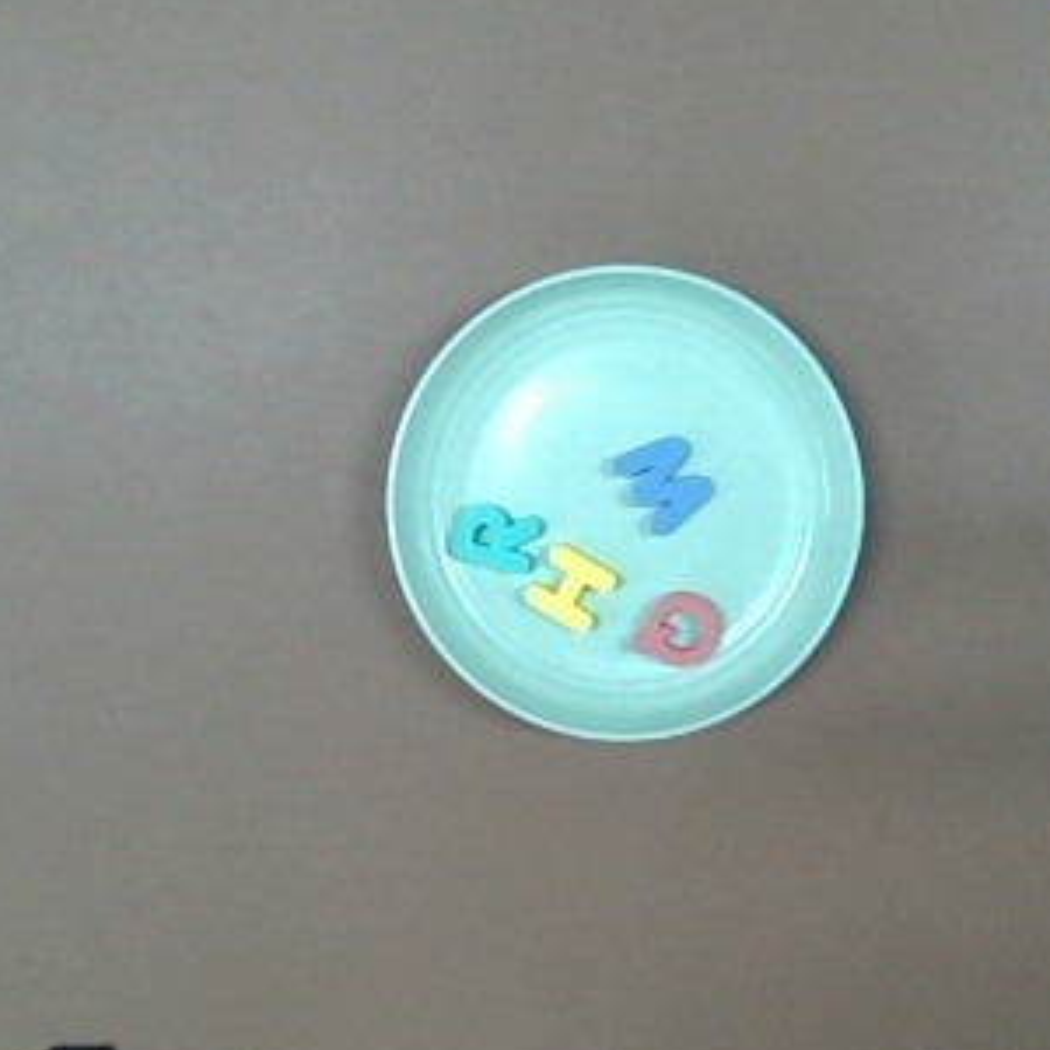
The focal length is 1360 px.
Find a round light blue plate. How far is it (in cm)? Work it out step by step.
Pixel: (603, 362)
Opposite edges: (386, 504), (862, 504)
Apparent span = 862 - 386 = 476 px
Real span ≈ 20.0 cm
Depth = focal length × real span / apparent span = 1360 × 20.0 / 476 = 57.1 cm
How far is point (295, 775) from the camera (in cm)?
61.4
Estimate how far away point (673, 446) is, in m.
0.580
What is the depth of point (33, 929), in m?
0.626
